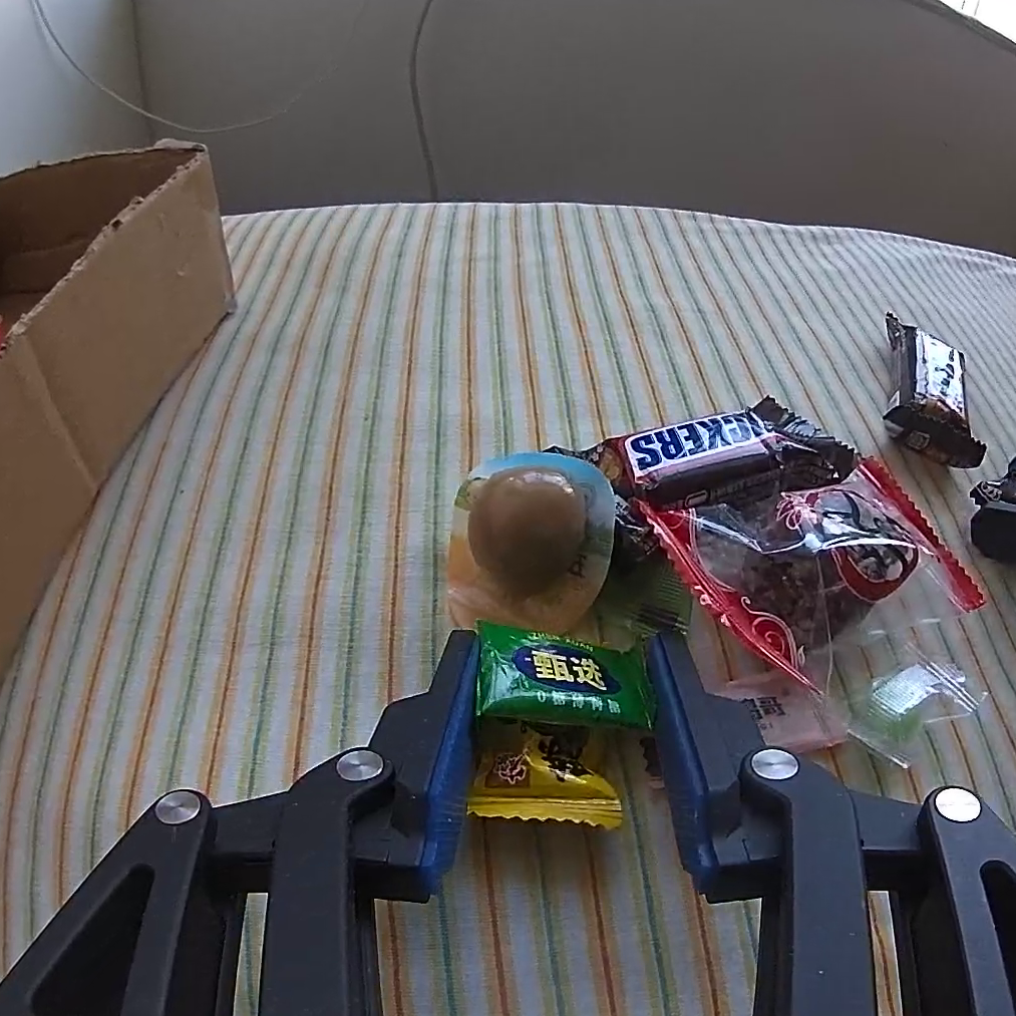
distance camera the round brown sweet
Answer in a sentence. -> The camera depth at the round brown sweet is 129 millimetres.
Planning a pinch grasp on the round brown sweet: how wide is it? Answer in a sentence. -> The round brown sweet measures 25 millimetres across.
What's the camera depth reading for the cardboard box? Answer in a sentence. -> The cardboard box lies at roughly 116 millimetres from the camera.
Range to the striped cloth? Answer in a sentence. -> The camera is separated from the striped cloth by 130 millimetres.
